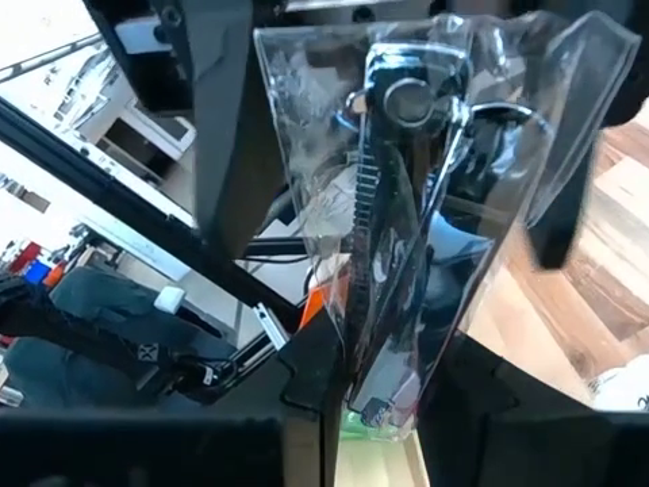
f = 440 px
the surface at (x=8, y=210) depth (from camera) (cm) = 454.3
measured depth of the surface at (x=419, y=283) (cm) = 7.0
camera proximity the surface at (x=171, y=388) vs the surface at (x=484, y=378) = surface at (x=484, y=378)
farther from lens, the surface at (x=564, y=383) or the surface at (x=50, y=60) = surface at (x=50, y=60)
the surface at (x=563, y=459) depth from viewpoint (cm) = 4.3
